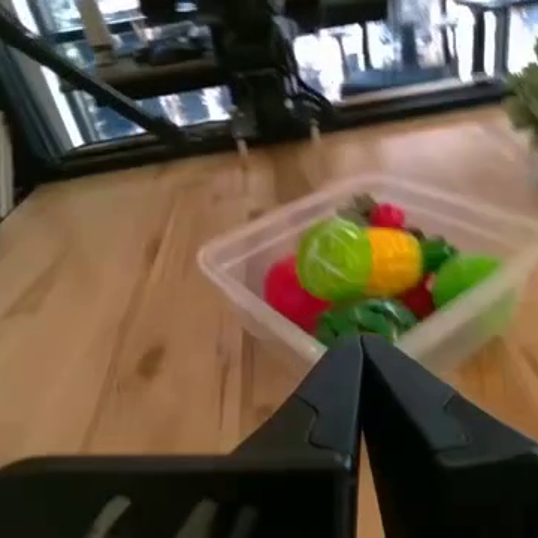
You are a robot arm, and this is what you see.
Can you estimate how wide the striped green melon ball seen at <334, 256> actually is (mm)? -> 44 millimeters
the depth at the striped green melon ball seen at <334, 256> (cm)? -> 28.4 centimeters
